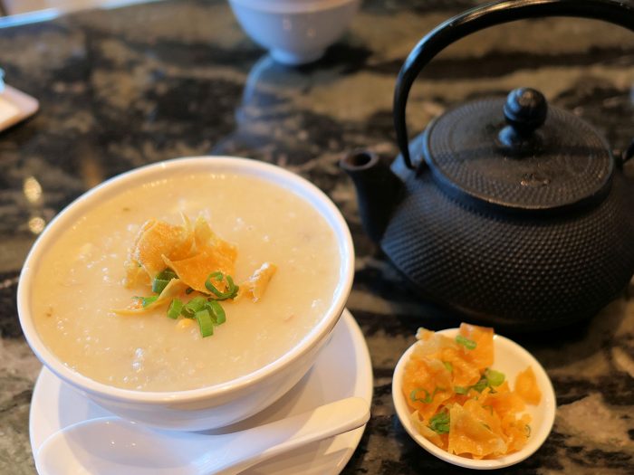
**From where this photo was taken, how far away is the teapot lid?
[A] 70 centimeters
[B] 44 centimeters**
B

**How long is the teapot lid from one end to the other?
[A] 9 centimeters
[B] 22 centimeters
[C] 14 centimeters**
A

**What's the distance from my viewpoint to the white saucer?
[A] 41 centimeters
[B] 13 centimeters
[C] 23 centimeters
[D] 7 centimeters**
A

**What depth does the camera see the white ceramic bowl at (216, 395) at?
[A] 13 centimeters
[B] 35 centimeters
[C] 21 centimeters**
B

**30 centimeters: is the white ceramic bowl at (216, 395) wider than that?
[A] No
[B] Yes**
A

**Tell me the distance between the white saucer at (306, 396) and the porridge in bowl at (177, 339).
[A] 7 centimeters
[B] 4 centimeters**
A

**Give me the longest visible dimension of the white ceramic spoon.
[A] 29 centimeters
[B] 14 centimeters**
B

